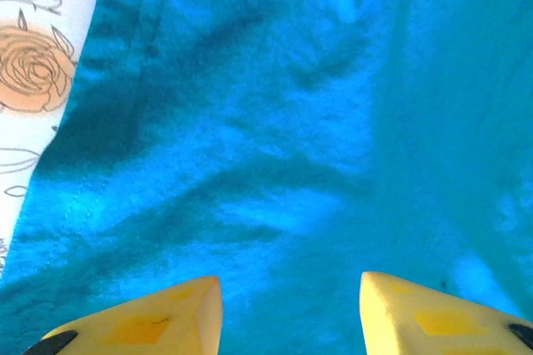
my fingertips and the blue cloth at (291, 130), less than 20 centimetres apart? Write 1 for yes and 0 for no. 1
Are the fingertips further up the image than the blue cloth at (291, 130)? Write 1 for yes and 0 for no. 0
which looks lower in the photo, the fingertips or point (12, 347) point (12, 347)
